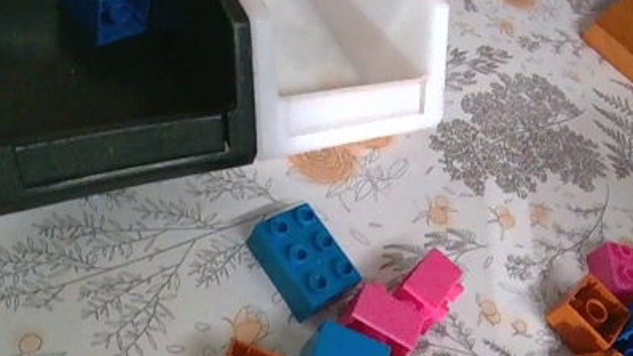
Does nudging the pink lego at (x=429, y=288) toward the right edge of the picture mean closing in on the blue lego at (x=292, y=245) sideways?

No

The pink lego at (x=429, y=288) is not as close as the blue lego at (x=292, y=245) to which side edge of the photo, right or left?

Left

